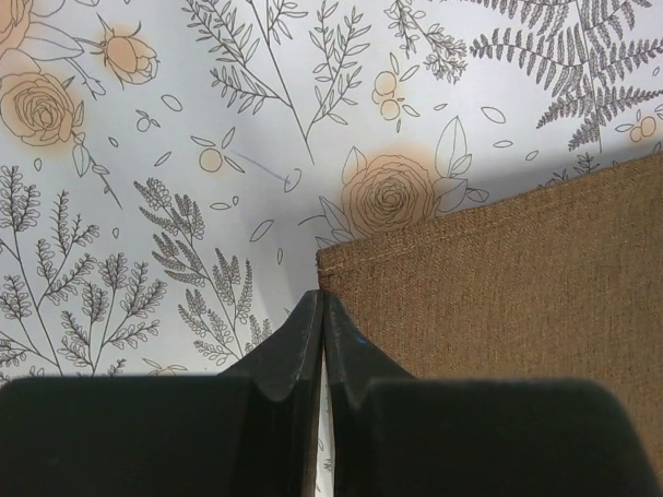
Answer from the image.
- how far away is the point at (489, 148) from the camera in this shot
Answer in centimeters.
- 18.8 cm
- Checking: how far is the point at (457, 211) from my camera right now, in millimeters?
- 192 mm
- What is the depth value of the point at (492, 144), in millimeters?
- 188 mm
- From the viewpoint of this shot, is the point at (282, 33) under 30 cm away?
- Yes
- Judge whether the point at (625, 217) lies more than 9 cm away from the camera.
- Yes
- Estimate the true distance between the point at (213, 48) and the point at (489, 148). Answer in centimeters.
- 12.1 cm
